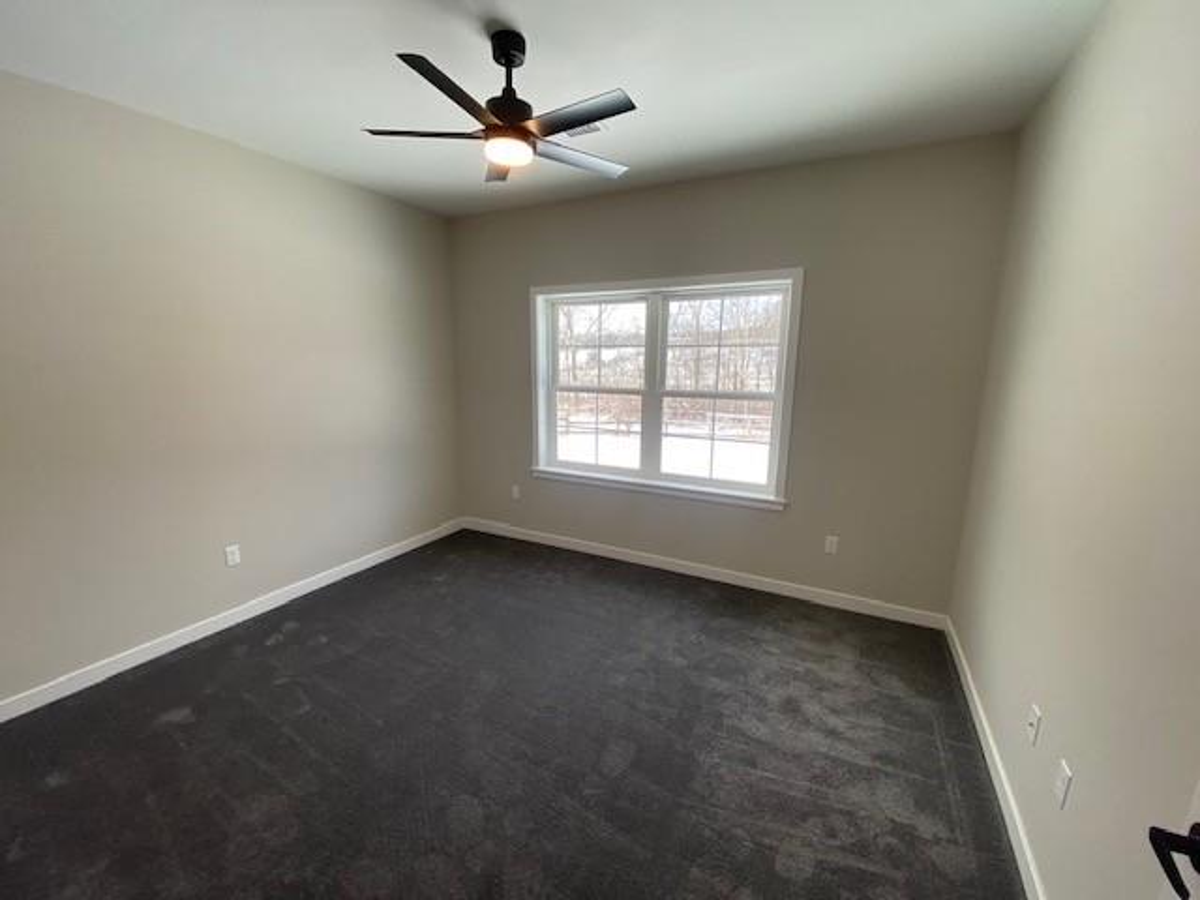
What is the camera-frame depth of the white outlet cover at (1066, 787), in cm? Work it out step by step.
Edges: (1067, 760), (1059, 808)
Real span across the view ~ 12.9 cm
Span in the image = sqrt((1067 - 1059)**2 + (808 - 760)**2) = 49 px
Focal length ~ 480 px
Depth = focal length * real span / span in the image = 480 * 12.9 / 49 = 126.4 cm
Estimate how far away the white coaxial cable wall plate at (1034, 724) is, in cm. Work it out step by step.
Edges: (1038, 704), (1031, 744)
Real span across the view ~ 12.4 cm
Span in the image = sqrt((1038 - 1031)**2 + (744 - 704)**2) = 41 px
Depth = focal length * real span / span in the image = 480 * 12.4 / 41 = 145.2 cm
